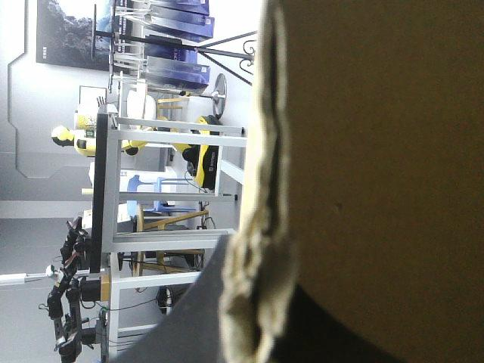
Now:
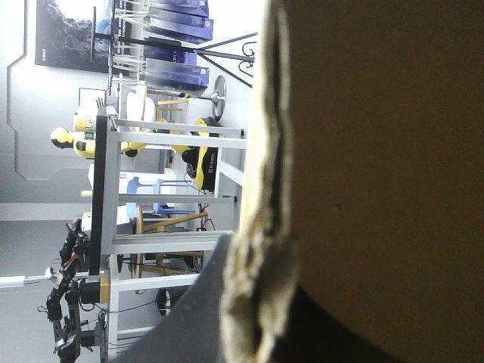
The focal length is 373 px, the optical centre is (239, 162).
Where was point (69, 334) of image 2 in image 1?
[70, 332]
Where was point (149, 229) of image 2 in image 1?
[150, 227]
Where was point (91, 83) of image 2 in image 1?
[91, 81]
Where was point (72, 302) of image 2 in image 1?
[72, 299]
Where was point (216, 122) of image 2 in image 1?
[217, 121]
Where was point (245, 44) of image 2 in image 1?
[246, 43]
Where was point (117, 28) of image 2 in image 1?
[118, 26]
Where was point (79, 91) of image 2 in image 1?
[79, 89]
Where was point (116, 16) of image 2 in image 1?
[117, 13]
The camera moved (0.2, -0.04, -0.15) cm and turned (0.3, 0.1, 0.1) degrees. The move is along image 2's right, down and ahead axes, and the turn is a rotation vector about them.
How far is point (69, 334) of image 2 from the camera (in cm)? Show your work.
Same point in image 1: (70, 332)
Lens distortion: small
Corrected for the turn = (70, 332) rotated by (-0.3, -0.1, -0.1) degrees = (69, 335)
Shift in y = 335 - 334 = 1 px, too small to triangulate
Depth by eye ≈ 219.3 cm
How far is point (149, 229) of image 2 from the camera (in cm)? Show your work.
Same point in image 1: (150, 227)
Lens distortion: small
Corrected for the turn = (150, 227) rotated by (-0.3, -0.1, -0.1) degrees = (149, 229)
Shift in x = 149 - 149 = 0 px, too small to triangulate
Depth by eye ≈ 486.8 cm
